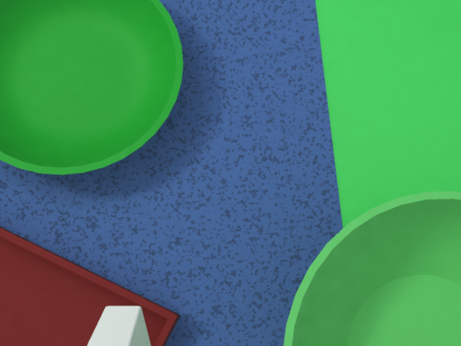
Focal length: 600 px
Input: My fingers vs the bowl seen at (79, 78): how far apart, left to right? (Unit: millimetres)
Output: 103 mm left
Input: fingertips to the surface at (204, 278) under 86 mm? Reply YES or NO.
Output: NO
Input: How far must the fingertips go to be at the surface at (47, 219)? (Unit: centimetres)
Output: 17.0 cm
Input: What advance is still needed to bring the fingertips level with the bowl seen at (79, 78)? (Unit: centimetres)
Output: 15.8 cm
